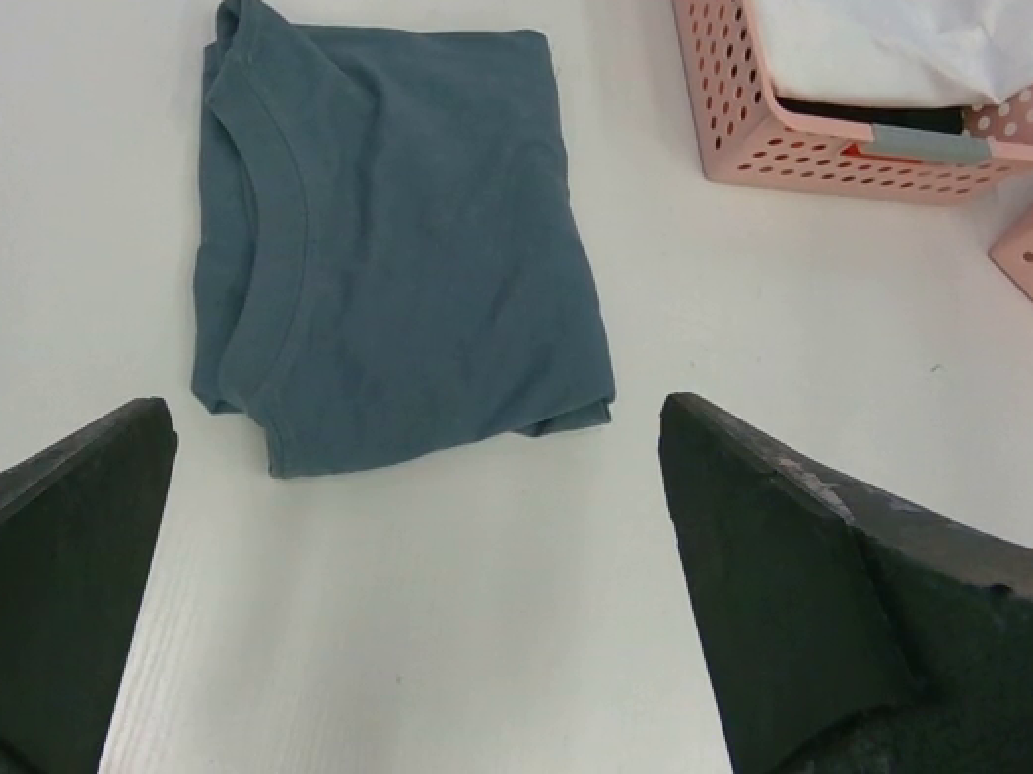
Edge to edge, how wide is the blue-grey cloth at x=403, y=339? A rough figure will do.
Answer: 20 centimetres.
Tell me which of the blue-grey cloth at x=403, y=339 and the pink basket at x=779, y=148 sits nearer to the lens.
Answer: The blue-grey cloth.
